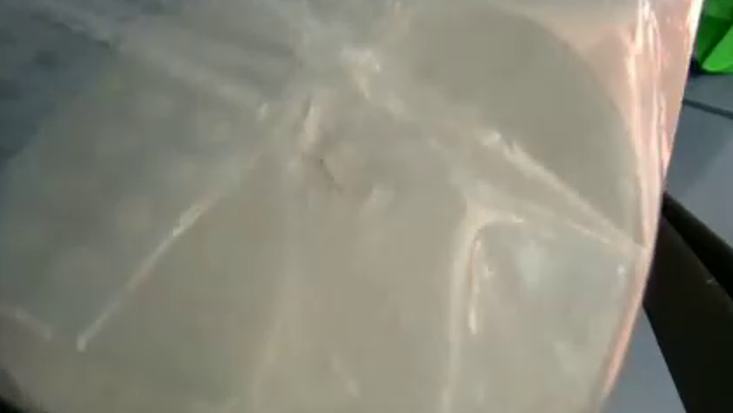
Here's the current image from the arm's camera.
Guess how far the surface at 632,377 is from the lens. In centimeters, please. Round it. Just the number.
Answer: 25
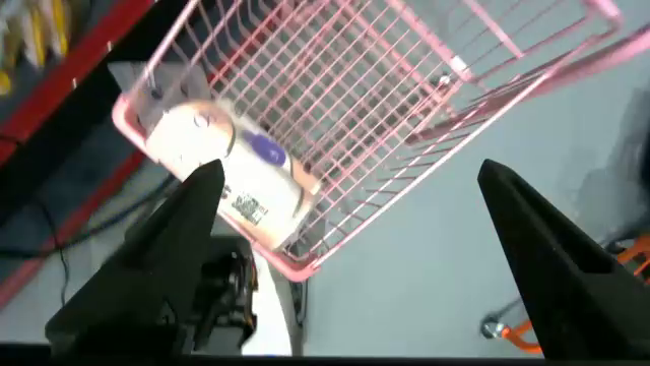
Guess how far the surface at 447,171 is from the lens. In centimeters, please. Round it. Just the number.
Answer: 104
